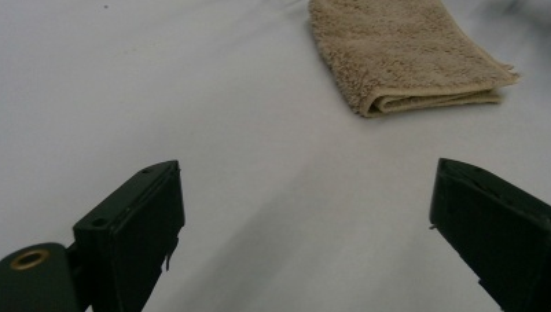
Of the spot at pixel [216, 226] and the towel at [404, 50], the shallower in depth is the spot at pixel [216, 226].
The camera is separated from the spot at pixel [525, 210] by 6.4 cm.
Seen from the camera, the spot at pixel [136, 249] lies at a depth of 6.9 cm.
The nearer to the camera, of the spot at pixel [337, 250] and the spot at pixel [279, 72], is the spot at pixel [337, 250].
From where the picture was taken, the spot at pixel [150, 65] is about 21.7 cm away.
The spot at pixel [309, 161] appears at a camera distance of 18.2 cm.
